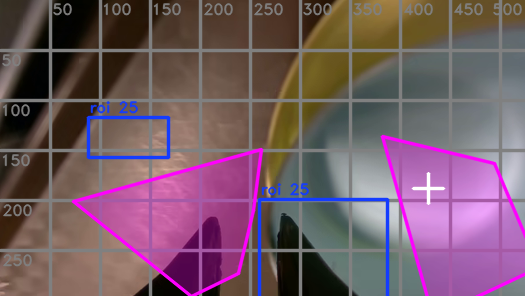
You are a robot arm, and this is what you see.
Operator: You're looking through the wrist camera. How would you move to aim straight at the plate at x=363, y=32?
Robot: 47 millimetres right / 61 millimetres up
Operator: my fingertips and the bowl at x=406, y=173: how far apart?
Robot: roughly 82 millimetres
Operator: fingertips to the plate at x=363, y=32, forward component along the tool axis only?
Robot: roughly 48 millimetres
